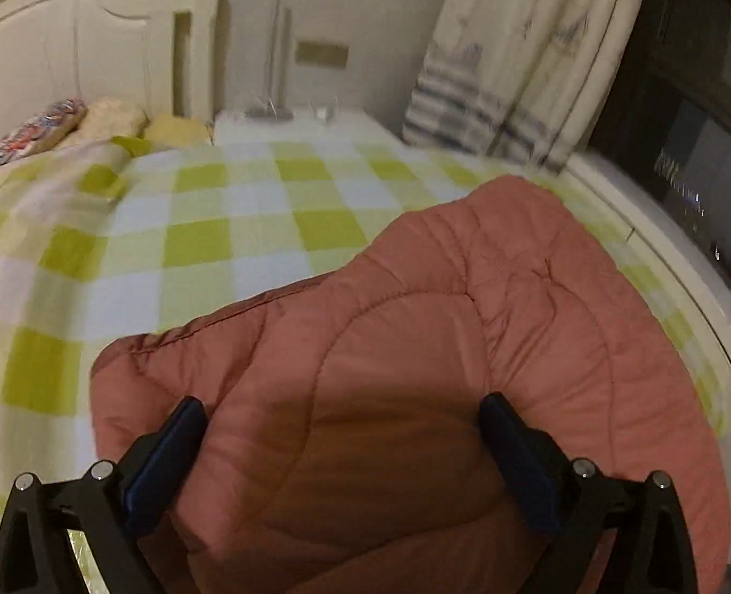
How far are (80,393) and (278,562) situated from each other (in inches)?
6.26

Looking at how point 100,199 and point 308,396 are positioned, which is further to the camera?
point 100,199

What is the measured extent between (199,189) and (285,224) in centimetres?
10.8

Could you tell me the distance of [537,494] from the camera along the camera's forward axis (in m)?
0.064

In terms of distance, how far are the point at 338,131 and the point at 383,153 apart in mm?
532

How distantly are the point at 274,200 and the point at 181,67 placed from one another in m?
0.861

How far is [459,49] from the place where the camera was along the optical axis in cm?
70.8

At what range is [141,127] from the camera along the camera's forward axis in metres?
0.684

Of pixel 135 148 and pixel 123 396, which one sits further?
pixel 135 148

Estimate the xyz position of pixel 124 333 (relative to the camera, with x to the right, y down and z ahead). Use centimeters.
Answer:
(-15.2, 2.2, 16.7)

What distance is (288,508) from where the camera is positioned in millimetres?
78

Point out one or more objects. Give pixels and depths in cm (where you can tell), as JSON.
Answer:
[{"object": "pink quilted padded jacket", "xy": [450, 342], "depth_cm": 13.2}, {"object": "striped curtain", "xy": [513, 65], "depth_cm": 62.0}, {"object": "green-and-white checked cover", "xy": [193, 235], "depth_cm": 23.8}, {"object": "dark window", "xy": [705, 135]}, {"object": "white headboard", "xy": [50, 49]}]

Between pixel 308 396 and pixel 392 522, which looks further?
pixel 308 396

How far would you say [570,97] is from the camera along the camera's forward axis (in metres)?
0.499

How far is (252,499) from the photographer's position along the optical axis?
0.079m

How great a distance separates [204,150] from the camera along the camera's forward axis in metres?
0.341

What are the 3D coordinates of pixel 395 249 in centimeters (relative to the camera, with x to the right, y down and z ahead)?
(1.5, -2.4, 16.7)

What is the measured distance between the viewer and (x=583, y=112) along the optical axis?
50.0 centimetres
